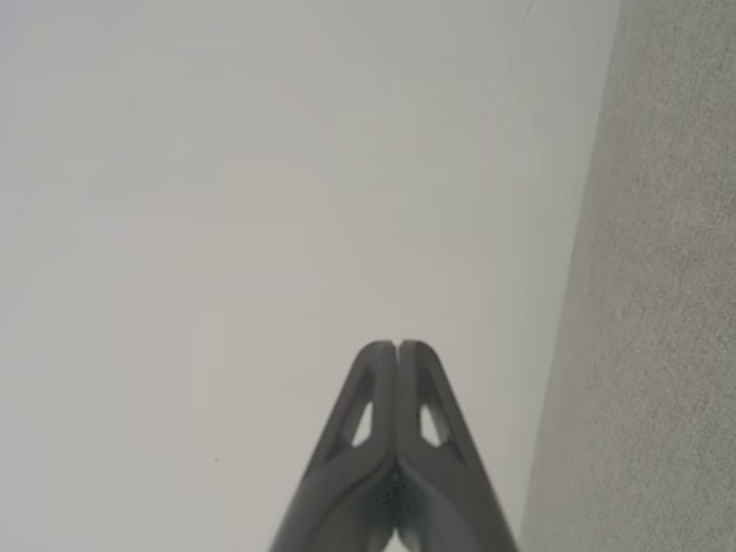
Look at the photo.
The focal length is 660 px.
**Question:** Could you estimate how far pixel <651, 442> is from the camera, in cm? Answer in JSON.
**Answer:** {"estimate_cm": 28.5}

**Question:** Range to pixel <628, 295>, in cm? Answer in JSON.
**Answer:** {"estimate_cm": 31.1}

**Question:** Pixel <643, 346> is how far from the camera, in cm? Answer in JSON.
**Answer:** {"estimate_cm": 29.3}

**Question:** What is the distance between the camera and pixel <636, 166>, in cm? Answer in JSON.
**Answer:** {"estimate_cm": 30.3}

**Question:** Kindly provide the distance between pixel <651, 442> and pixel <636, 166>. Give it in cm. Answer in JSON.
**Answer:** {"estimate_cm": 12.6}

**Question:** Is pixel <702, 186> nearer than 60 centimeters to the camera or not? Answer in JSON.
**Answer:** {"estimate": true}

